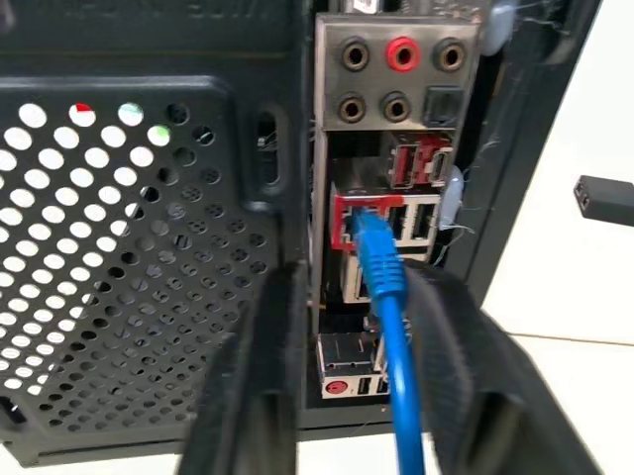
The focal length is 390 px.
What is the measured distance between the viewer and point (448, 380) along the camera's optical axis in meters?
0.06

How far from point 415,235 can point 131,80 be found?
88 mm

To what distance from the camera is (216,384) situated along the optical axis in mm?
63

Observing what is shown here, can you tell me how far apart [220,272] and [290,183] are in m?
0.04

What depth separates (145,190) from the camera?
0.10 meters

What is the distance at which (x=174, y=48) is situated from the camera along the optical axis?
0.08 meters

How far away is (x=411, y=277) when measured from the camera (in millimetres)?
88

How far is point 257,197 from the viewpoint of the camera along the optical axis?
0.357ft

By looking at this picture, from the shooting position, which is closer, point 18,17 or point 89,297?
point 18,17

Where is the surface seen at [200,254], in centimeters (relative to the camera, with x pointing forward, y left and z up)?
(11.9, 3.4, -0.5)

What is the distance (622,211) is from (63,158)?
1.245 feet

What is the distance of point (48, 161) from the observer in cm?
9.7

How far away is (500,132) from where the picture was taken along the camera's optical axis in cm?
10.1

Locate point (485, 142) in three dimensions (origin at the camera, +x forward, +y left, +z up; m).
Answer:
(0.103, -0.046, 0.025)

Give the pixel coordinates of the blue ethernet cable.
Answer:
(391, 288)

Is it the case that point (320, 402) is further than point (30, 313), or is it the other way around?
point (320, 402)

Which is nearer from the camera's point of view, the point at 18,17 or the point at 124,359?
the point at 18,17

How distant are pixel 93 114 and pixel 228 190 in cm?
3.6
